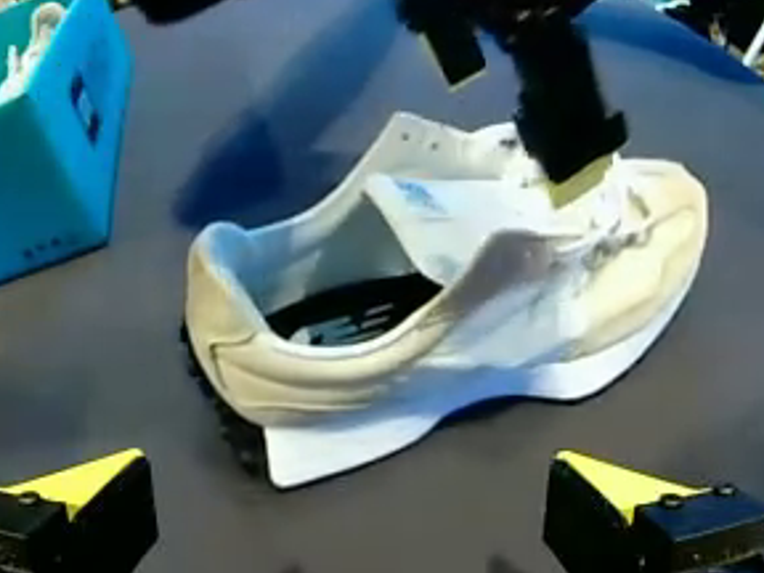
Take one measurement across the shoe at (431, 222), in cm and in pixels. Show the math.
Actual size ≈ 13.3 cm
Edges: (398, 114), (486, 398)
Size in pixels = √((486 - 398)² + (398 - 114)²) = 297 px
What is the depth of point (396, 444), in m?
0.252
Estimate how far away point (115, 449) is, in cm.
27.8
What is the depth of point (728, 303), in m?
0.283
